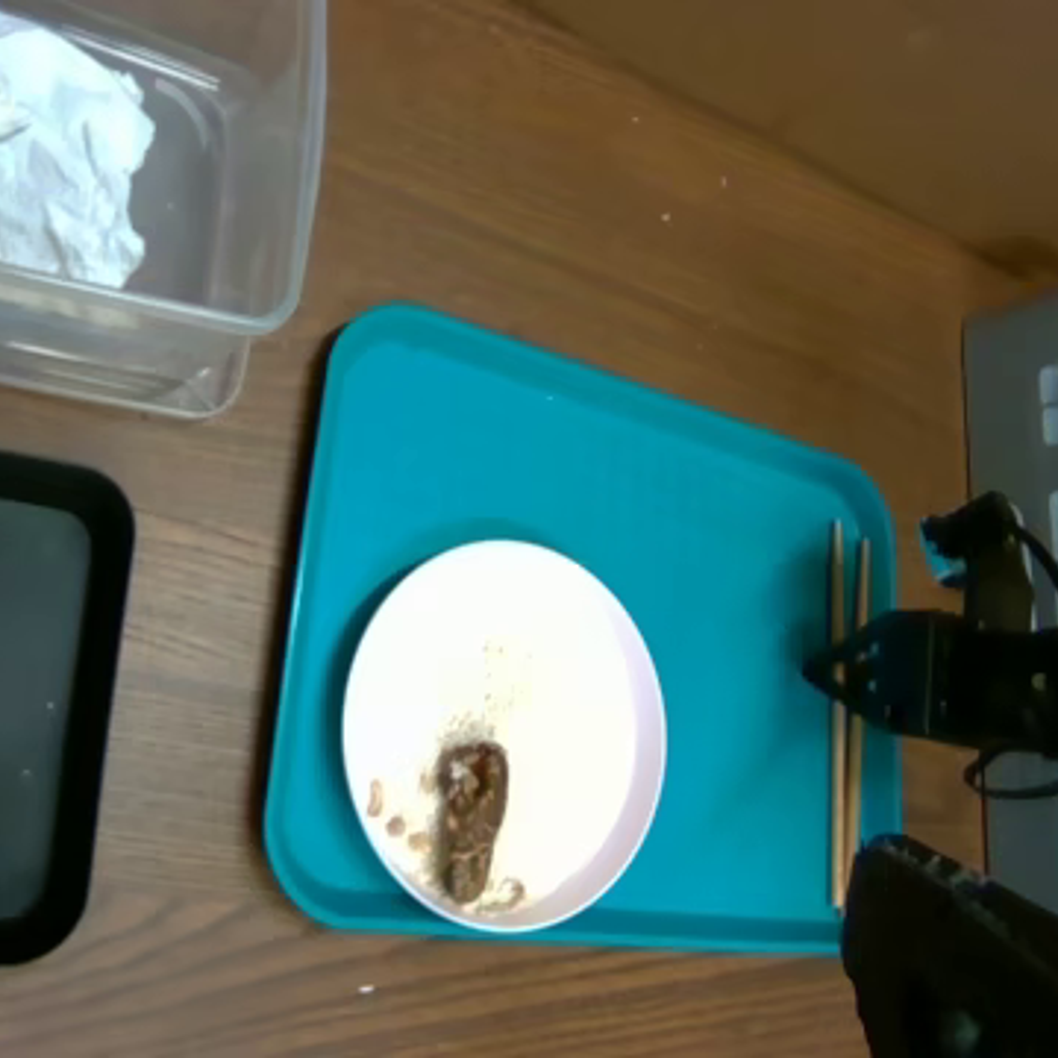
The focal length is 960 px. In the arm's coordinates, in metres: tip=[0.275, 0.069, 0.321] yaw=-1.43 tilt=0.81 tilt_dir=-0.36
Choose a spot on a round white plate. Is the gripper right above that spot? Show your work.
Round white plate: pixel (504, 633)
Where the gripper would land: (23, 780)
Error right in the picture ≈ 0.222 m
Error up in the picture ≈ 0.073 m
Picture right, in the arm's axes = (cos(yaw), sin(yaw)) = (cos(-1.43), sin(-1.43)) = (0.140, -0.990)
Picture up, in the arm's axes = (-sin(yaw), cos(yaw)) = (0.990, 0.140)
Move = error right × picture right + error up × picture up = 0.222 × (0.140, -0.990) + 0.073 × (0.990, 0.140) = (0.103, -0.210) m
Goal = tip + move = (0.275, 0.069) + (0.103, -0.210) = (0.378, -0.141) m
Length of the move = √(0.103² + (-0.210)²) = 0.234 m
Lined up (within 0.02 m)? 0.234 ≥ 0.02, so no
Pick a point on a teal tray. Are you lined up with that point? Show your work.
Teal tray: pixel (492, 442)
Where the gripper would land: (23, 780)
Error right in the picture ≈ 0.222 m
Error up in the picture ≈ 0.176 m
Picture right, in the arm's axes = (cos(yaw), sin(yaw)) = (cos(-1.43), sin(-1.43)) = (0.140, -0.990)
Picture up, in the arm's axes = (-sin(yaw), cos(yaw)) = (0.990, 0.140)
Move = error right × picture right + error up × picture up = 0.222 × (0.140, -0.990) + 0.176 × (0.990, 0.140) = (0.205, -0.195) m
Goal = tip + move = (0.275, 0.069) + (0.205, -0.195) = (0.480, -0.126) m
Length of the move = √(0.205² + (-0.195)²) = 0.283 m
Lined up (within 0.02 m)? 0.283 ≥ 0.02, so no
